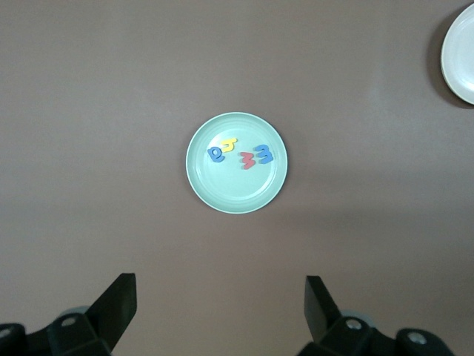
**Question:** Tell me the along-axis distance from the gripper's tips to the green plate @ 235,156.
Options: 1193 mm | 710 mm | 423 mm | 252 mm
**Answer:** 423 mm

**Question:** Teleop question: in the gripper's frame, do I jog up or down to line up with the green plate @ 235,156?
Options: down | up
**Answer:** up

